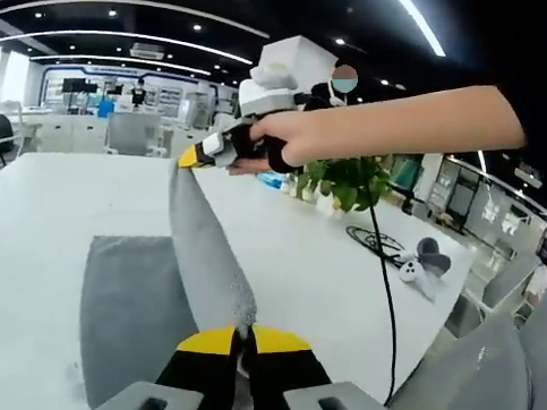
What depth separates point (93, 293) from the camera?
0.239m

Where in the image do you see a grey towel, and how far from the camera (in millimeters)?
[131,310], 245 millimeters

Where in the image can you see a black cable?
(391, 307)

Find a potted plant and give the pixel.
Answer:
[352, 180]

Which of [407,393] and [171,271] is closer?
[407,393]

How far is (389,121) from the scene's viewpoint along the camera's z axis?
18.9cm

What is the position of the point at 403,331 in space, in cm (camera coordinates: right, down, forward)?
(25.4, 23.3, 36.1)

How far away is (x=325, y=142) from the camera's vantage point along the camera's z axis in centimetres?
22.6

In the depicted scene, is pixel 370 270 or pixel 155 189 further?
pixel 155 189

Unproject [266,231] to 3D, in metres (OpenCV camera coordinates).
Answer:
(-0.017, 0.068, 0.610)

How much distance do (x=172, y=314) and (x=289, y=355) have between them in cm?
24.9

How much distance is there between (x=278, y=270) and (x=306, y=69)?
3.676m

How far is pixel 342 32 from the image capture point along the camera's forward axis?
2864 mm

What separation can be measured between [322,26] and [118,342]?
4.067 m

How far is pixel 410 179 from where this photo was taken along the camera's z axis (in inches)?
70.69

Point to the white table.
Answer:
(24, 227)

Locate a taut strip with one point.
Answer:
(203, 248)

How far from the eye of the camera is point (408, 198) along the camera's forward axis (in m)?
1.911

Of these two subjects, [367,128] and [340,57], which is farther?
[340,57]

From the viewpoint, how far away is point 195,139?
2.660 m

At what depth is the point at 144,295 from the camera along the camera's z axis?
28.0 centimetres

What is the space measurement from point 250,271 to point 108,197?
41.8cm
